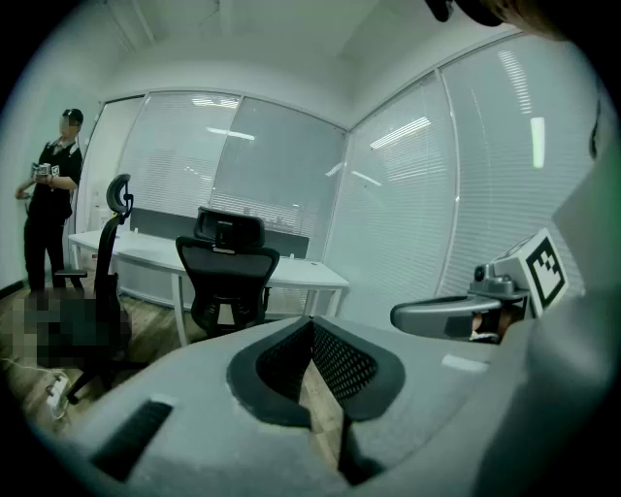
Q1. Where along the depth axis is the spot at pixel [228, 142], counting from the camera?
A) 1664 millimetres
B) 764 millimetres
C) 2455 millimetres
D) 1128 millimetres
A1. D) 1128 millimetres

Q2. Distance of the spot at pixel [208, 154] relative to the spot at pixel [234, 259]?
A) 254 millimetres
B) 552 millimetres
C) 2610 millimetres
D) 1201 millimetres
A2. D) 1201 millimetres

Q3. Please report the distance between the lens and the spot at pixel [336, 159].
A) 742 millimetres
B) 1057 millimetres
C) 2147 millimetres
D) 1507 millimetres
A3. D) 1507 millimetres

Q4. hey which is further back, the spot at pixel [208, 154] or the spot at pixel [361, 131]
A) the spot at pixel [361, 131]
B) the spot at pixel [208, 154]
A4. A) the spot at pixel [361, 131]

